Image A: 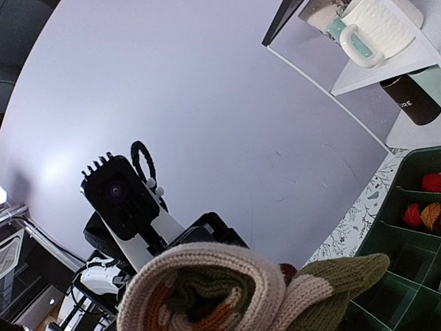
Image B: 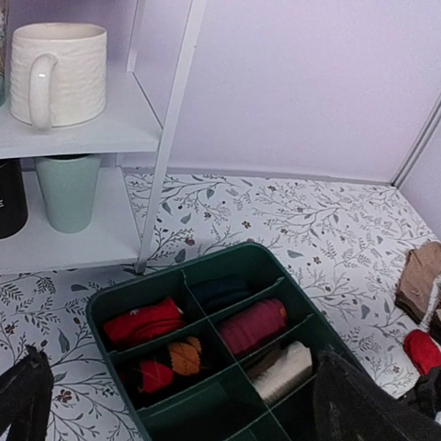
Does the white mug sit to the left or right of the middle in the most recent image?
left

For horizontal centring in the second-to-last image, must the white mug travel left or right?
left

